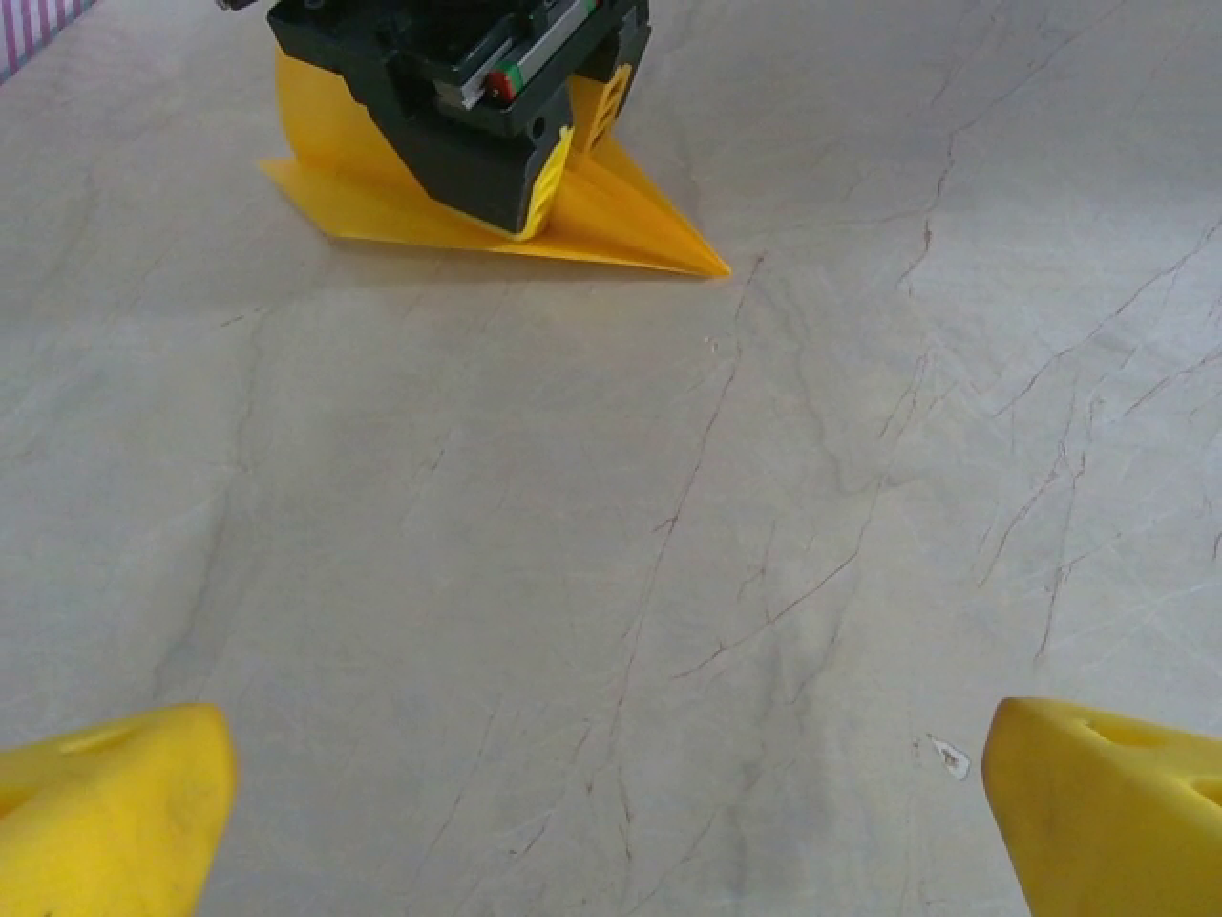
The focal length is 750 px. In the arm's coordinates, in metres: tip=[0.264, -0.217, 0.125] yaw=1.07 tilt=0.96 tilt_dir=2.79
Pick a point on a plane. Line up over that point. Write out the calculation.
Plane: pixel (631, 228)
Where the gripper would land: (692, 803)
Error right in the image ~ -0.008 m
Error up in the image ~ 0.176 m
Image right, in the arm's axes = (cos(yaw), sin(yaw)) = (cos(1.07), sin(1.07)) = (0.480, 0.877)
Image up, in the arm's axes = (-sin(yaw), cos(yaw)) = (-0.877, 0.480)
Move = error right * image right + error up * image up = -0.008 * (0.480, 0.877) + 0.176 * (-0.877, 0.480) = (-0.158, 0.077) m
Goal = tip + move = (0.264, -0.217) + (-0.158, 0.077) = (0.106, -0.140) m
Distance to move = sqrt((-0.158)**2 + 0.077**2) = 0.176 m
Lined up to begin with (within 0.02 m)? 0.176 >= 0.02, so no
